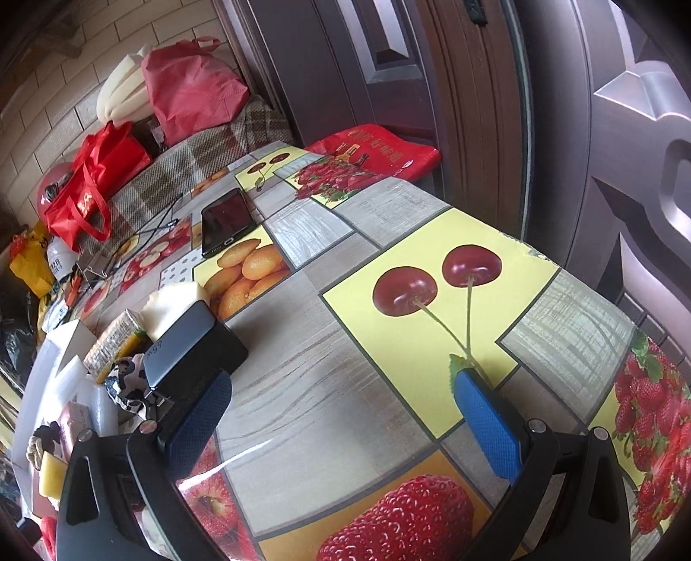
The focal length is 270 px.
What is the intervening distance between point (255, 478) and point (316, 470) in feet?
0.12

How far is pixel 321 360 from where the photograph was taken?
0.15 m

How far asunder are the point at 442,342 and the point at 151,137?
0.97 meters

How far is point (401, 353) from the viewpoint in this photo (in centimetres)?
13.4

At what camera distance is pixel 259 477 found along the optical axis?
0.356 feet

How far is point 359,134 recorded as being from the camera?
609mm

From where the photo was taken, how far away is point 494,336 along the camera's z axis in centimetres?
12.0

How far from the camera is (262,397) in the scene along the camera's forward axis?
0.14 m

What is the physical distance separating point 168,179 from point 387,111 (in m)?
0.60

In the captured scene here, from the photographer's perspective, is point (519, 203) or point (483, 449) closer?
point (483, 449)

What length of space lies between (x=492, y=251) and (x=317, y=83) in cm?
70.0

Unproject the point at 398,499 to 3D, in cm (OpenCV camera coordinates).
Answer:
(2.4, 8.9, 8.7)

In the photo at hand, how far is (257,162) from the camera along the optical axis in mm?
462

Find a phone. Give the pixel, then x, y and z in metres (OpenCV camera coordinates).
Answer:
[227,220], at (-0.148, -0.093, 0.312)

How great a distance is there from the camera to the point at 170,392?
130 mm

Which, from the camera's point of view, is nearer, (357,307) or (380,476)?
(380,476)

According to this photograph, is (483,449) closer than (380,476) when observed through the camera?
Yes

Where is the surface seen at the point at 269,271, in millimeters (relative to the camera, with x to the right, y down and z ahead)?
(-61, -18, 219)

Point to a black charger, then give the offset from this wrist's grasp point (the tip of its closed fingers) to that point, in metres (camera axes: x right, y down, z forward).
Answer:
(190, 348), offset (-0.090, -0.004, 0.006)
